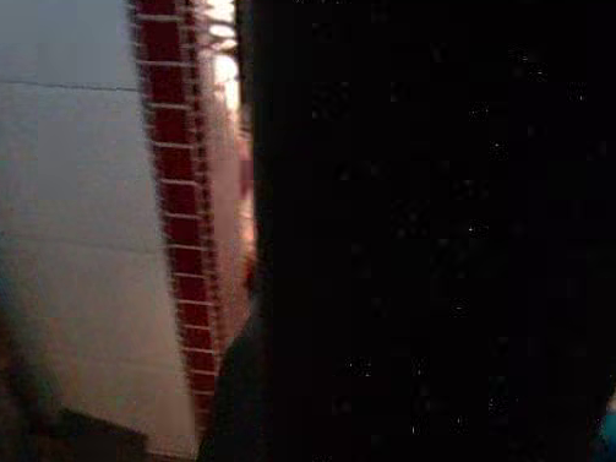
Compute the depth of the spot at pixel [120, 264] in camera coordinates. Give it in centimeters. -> 66.4cm
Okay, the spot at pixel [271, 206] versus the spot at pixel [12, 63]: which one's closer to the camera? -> the spot at pixel [271, 206]
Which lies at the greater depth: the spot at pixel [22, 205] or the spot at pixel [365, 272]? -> the spot at pixel [22, 205]
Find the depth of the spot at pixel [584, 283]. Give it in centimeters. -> 7.0cm
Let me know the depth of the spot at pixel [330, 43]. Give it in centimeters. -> 6.5cm
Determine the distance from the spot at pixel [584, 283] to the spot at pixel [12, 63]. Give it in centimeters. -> 61.5cm
